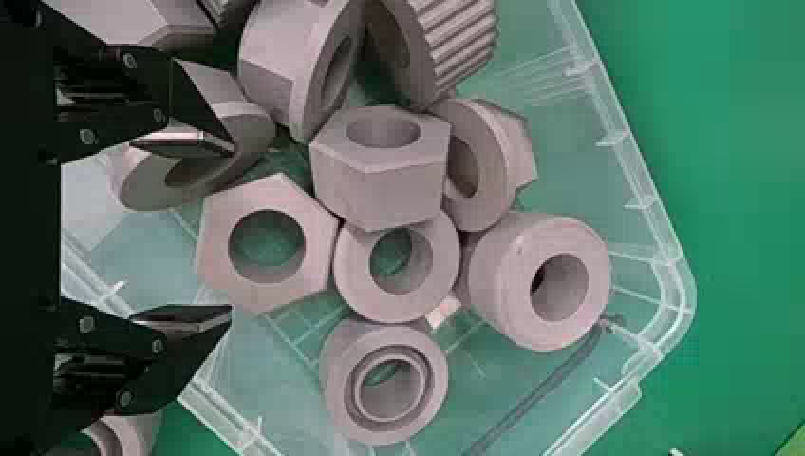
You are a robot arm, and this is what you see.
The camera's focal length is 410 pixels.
**What's the minimum gripper opening that fits around the gray hexagonal nut at (390, 175)? Report lengths in m. Use a full sentence.**
The gray hexagonal nut at (390, 175) has a width of 0.085 m.

